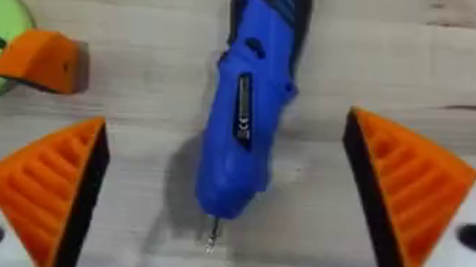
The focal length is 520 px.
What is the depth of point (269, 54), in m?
0.348
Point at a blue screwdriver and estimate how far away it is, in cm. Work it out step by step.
Location: (270, 13)
Edge pixels: (219, 84), (290, 98)
Apparent span = √((290 − 219)² + (98 − 84)²) = 72 px
True span ≈ 5.0 cm
Depth = focal length × true span / apparent span = 520 × 5.0 / 72 = 36.1 cm
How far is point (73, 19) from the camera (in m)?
0.399
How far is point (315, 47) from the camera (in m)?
0.388
